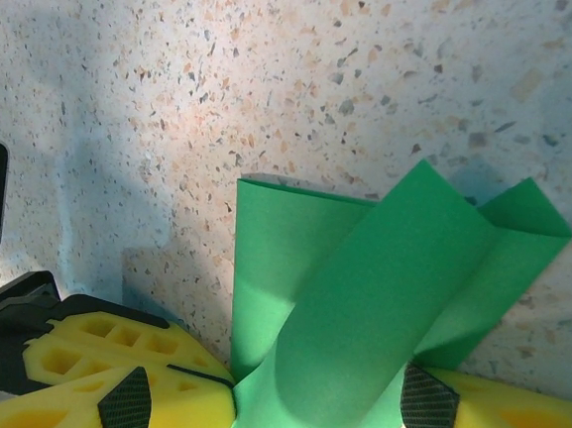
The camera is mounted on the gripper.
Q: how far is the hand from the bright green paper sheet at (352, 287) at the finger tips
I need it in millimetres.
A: Roughly 33 mm
